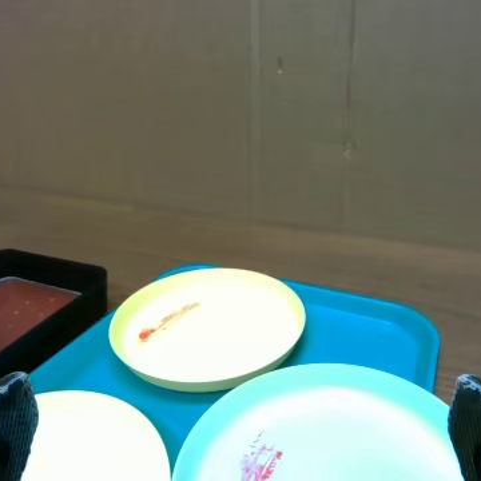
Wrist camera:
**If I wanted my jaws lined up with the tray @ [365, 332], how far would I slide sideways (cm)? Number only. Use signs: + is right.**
+11.6

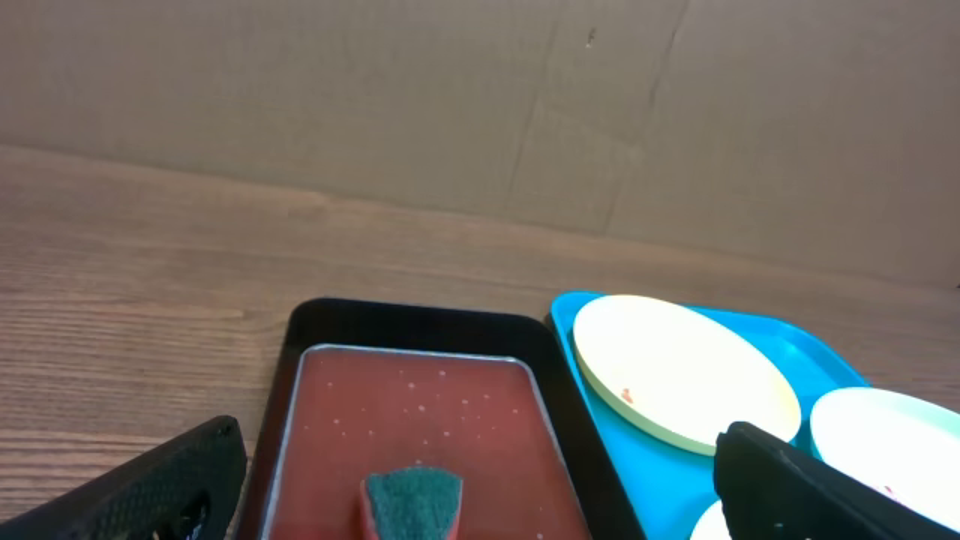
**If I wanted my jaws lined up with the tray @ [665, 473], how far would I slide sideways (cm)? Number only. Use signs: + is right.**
+12.2

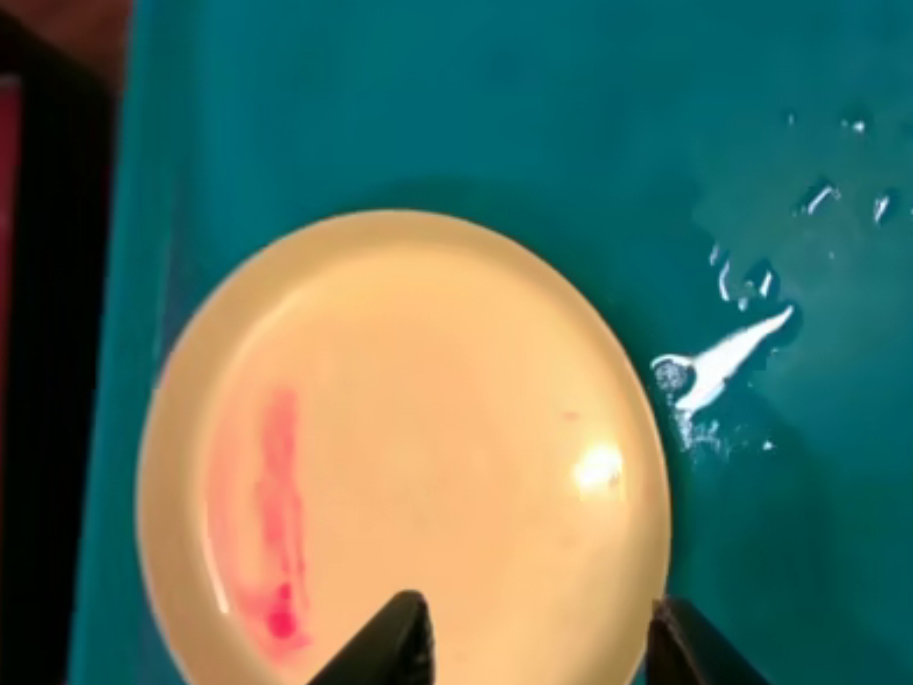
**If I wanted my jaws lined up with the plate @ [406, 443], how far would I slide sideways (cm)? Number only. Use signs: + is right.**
-4.4

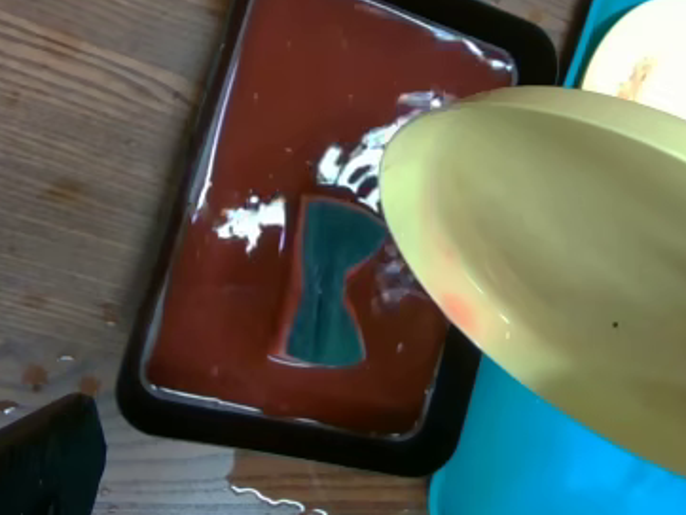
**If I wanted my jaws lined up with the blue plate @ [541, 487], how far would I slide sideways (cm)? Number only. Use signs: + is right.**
+9.3

